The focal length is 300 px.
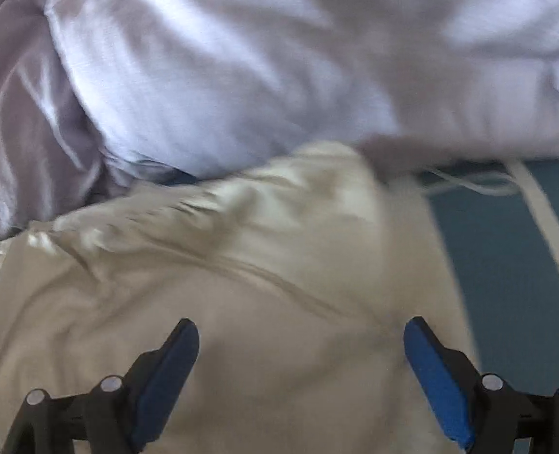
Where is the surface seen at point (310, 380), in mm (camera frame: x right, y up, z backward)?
(14, -71, -126)

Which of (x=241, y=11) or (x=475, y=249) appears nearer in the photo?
(x=241, y=11)

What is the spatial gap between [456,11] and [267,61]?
0.132 m

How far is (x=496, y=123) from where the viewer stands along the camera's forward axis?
0.174 meters

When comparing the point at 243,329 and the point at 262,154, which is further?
the point at 262,154

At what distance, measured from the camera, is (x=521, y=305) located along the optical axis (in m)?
0.152

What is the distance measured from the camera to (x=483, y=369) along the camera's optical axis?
13.7 centimetres

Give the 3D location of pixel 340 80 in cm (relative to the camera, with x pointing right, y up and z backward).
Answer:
(3.2, 8.2, -15.0)

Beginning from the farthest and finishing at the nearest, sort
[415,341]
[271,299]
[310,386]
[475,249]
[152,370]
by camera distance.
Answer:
1. [475,249]
2. [271,299]
3. [310,386]
4. [415,341]
5. [152,370]

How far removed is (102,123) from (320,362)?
0.222 metres

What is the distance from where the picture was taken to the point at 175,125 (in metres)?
0.179

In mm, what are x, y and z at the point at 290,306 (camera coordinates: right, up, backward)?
(6, -40, -147)

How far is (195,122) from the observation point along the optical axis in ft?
0.577

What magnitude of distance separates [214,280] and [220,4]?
0.152 meters

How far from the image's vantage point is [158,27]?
14.0 cm

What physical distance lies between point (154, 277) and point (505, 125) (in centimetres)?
27.1

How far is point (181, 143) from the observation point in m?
0.192

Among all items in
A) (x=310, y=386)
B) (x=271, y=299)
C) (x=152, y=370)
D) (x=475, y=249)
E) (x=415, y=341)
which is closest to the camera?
(x=152, y=370)

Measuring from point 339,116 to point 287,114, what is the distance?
31 millimetres

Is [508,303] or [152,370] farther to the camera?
[508,303]

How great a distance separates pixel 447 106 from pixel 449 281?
11.8cm

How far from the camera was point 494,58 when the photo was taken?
6.01 inches

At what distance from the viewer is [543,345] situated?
131mm
